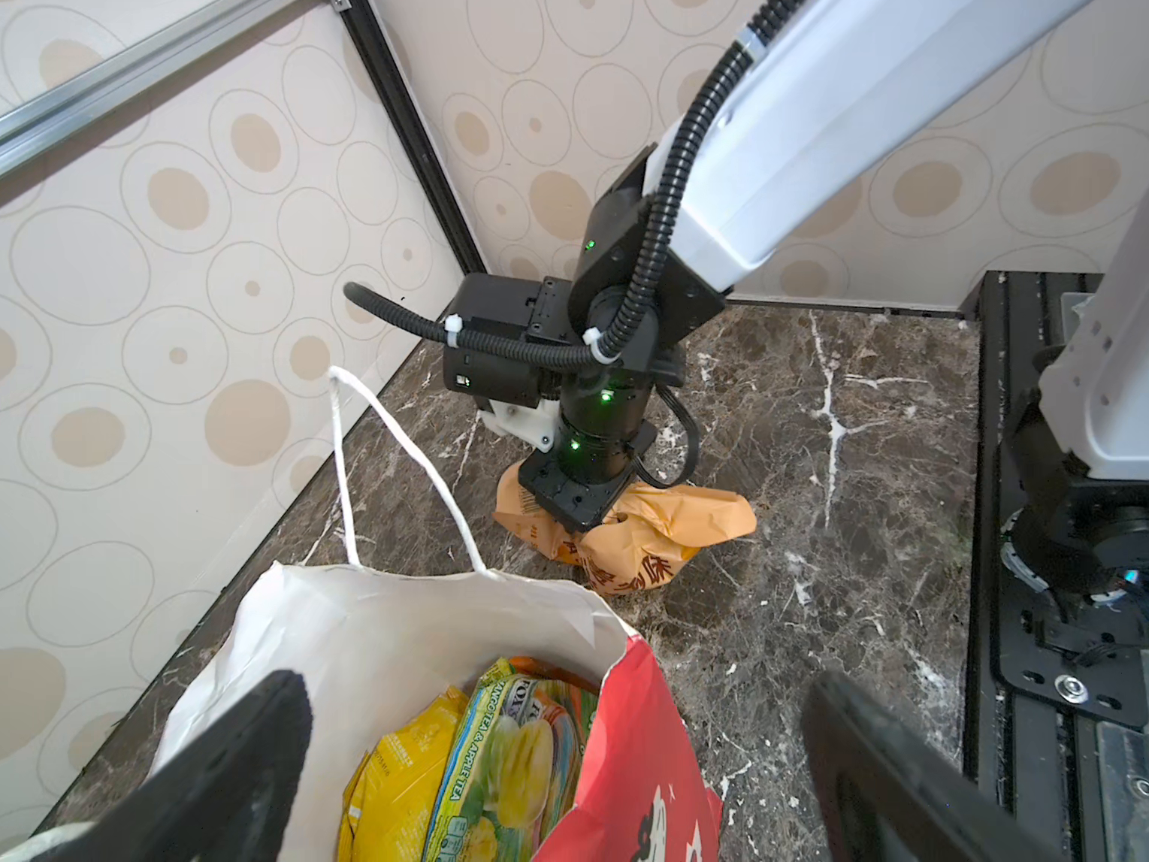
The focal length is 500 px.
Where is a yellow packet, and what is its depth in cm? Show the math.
Position in the image: (390, 794)
Edges: (361, 764), (439, 787)
Size in the image = sqrt((439 - 361)^2 + (787 - 764)^2) = 81 px
True size ≈ 5.2 cm
Distance = focal length * true size / size in the image = 500 * 5.2 / 81 = 32.1 cm
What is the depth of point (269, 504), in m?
0.68
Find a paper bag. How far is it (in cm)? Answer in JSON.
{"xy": [660, 525], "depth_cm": 38.7}
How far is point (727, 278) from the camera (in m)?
0.22
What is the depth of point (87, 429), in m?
0.51
